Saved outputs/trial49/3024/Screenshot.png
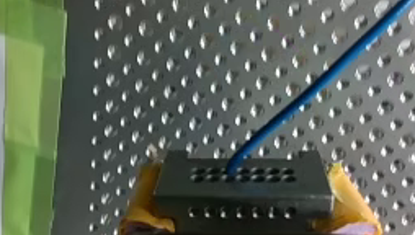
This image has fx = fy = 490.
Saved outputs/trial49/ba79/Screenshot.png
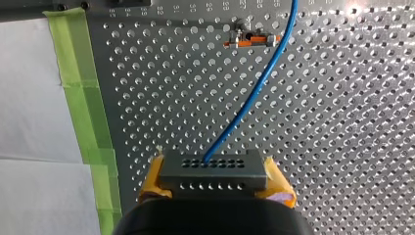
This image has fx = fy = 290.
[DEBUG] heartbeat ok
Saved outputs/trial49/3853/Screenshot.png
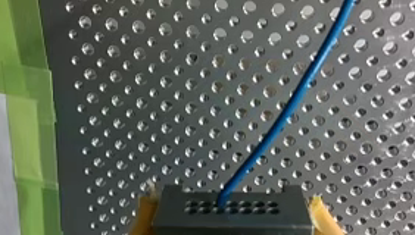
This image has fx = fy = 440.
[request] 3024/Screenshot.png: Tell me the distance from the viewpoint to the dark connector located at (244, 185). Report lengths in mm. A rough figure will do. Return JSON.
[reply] {"value_mm": 118}
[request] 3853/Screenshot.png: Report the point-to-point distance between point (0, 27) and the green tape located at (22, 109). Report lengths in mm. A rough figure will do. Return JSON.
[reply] {"value_mm": 67}
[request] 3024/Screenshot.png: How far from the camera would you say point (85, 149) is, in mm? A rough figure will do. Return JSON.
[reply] {"value_mm": 366}
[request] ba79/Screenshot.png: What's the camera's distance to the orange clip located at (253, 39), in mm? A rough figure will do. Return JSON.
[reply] {"value_mm": 211}
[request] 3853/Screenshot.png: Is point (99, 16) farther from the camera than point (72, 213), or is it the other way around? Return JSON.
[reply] {"value": "point (72, 213)"}
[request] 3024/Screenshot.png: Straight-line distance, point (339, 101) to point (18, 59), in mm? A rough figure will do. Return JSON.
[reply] {"value_mm": 216}
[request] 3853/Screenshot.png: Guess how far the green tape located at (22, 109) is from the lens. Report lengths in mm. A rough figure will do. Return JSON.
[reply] {"value_mm": 375}
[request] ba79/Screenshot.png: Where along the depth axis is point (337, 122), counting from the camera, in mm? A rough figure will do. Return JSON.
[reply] {"value_mm": 401}
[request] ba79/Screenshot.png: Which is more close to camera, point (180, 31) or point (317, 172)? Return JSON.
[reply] {"value": "point (180, 31)"}
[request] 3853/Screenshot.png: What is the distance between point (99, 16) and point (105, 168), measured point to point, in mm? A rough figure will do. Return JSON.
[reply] {"value_mm": 129}
